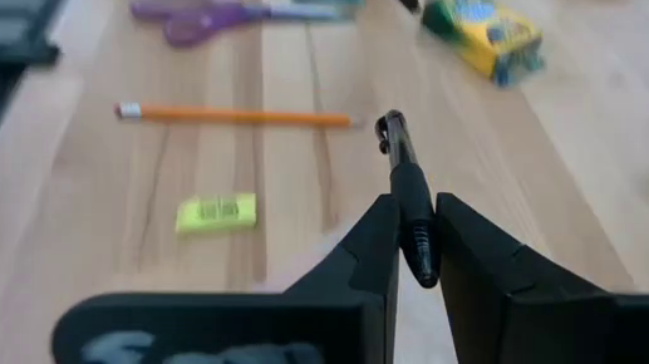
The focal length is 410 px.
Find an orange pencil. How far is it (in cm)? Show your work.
Location: (131, 111)
Endpoints: (114, 110), (355, 123)
Span in pixels = √((355 - 114)² + (123 - 110)²) = 241 px
Actual span ≈ 18.1 cm
Depth = focal length × actual span / span in pixels = 410 × 18.1 / 241 = 30.8 cm
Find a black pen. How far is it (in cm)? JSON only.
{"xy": [407, 180], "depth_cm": 11.8}
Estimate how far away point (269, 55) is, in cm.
36.7
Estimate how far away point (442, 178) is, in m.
0.301
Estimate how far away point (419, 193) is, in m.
0.111
